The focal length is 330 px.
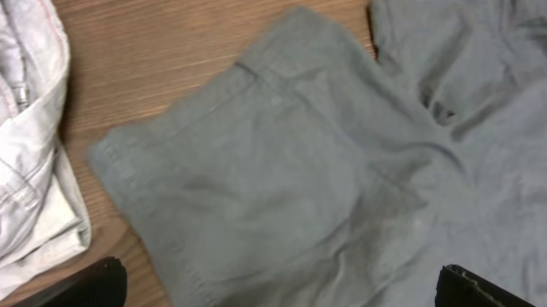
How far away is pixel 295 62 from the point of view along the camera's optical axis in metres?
0.36

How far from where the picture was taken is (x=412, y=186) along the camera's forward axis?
1.152 ft

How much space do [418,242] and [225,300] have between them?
7.99 inches

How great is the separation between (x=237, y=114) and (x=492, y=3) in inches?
15.05

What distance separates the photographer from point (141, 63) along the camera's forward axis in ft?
1.09

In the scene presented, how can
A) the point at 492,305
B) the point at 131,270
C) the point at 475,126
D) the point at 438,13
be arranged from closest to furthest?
1. the point at 492,305
2. the point at 131,270
3. the point at 475,126
4. the point at 438,13

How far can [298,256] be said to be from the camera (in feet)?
1.03

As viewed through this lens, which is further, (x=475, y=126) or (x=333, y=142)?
(x=475, y=126)

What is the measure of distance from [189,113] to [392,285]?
0.873 ft

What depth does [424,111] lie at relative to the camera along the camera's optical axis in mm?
375

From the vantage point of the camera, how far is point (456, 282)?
8.4 centimetres

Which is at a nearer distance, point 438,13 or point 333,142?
point 333,142

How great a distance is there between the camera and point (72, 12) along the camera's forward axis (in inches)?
13.12

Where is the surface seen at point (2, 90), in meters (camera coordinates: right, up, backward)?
(-0.213, 0.050, -0.263)

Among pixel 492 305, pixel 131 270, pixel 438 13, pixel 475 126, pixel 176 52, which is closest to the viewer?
pixel 492 305

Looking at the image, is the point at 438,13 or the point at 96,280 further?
the point at 438,13

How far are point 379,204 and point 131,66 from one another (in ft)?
0.95

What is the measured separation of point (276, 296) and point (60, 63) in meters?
0.27

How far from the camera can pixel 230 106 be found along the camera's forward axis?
1.110ft

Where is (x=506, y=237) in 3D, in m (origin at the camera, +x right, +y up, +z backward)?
(0.261, -0.095, -0.356)

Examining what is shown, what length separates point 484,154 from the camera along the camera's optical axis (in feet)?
1.24

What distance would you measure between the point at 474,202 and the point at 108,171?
0.38 meters

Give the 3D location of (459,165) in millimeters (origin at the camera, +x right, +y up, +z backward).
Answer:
(213, -13, -367)
